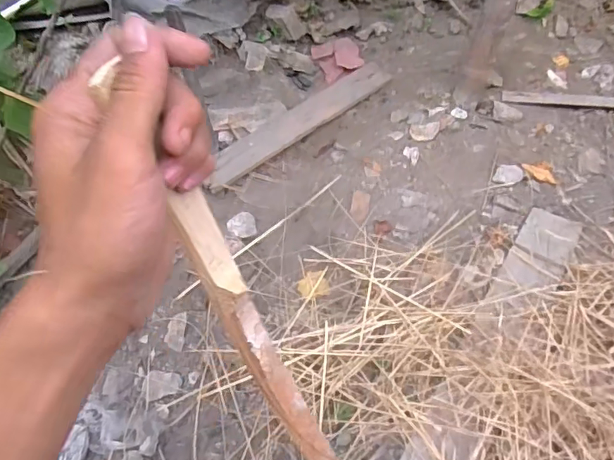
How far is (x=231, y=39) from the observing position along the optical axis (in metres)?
1.352

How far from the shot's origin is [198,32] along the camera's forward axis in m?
1.327

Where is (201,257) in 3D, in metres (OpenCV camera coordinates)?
(-0.059, 0.016, 0.287)

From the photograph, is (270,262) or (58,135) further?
(270,262)

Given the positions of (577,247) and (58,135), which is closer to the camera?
(58,135)

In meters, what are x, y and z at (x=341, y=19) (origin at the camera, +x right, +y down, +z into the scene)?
(0.096, -0.583, 1.407)

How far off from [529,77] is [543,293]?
0.648 m

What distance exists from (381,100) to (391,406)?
0.780 metres

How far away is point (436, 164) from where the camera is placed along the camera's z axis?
46.87 inches

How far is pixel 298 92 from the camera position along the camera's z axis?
4.306 ft

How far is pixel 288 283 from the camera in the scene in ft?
3.373

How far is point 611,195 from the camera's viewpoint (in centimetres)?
108.8

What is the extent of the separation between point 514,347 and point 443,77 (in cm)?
75.1

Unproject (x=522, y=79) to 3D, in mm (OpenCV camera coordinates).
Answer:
(549, -383, 1299)

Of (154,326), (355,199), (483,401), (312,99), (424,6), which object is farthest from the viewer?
(424,6)

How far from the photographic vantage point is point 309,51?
1383 millimetres

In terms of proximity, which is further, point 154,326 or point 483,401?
point 154,326

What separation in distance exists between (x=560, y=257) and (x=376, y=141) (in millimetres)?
484

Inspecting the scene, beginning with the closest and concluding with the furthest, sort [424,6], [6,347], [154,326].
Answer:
[6,347] → [154,326] → [424,6]

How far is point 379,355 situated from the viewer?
90.9 cm

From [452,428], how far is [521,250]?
41.0 centimetres

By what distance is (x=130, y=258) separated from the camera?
0.204 meters

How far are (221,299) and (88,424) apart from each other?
2.321ft
